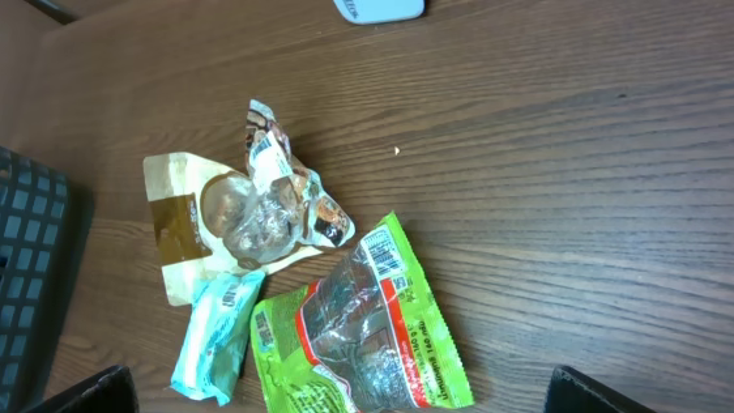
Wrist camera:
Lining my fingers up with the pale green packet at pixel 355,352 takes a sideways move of 1.2 centimetres to the right.
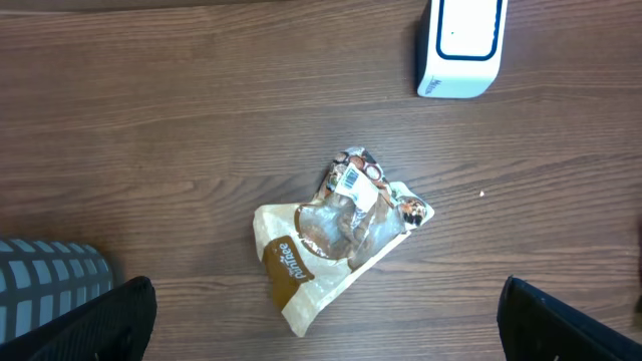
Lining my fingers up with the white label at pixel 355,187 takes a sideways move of 3.8 centimetres to the right.
